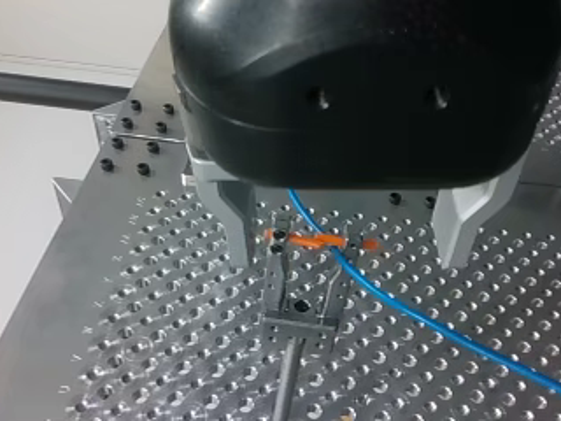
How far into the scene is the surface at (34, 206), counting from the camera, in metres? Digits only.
1.521
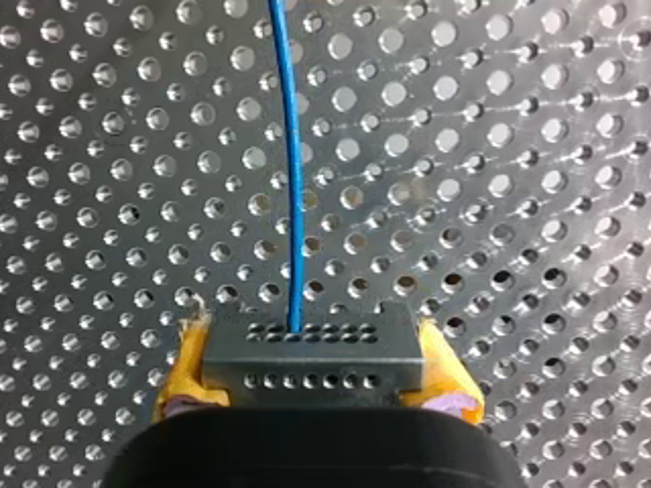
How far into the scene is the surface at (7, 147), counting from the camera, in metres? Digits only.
0.271
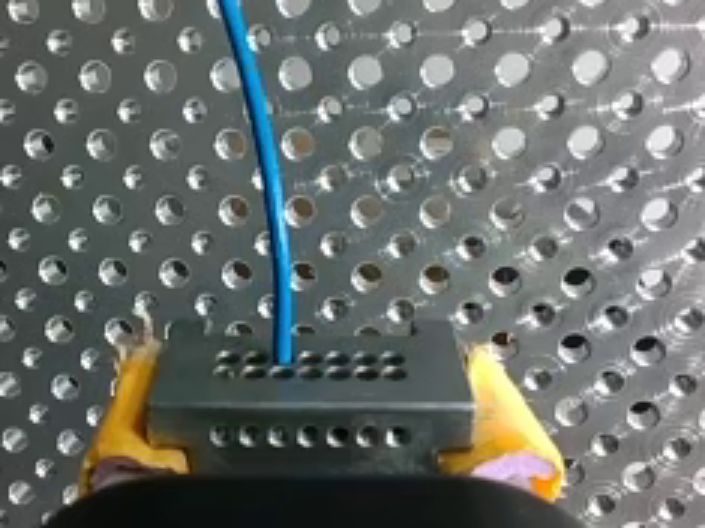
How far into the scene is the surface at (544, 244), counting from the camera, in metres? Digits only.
0.263
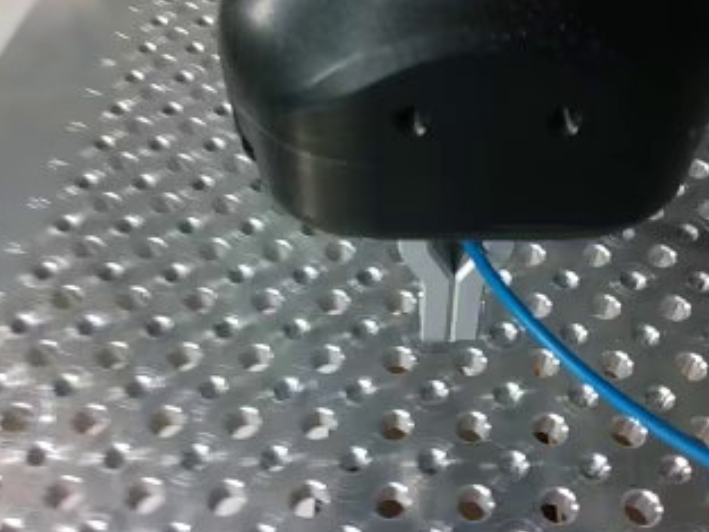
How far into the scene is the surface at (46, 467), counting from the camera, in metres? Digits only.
0.178
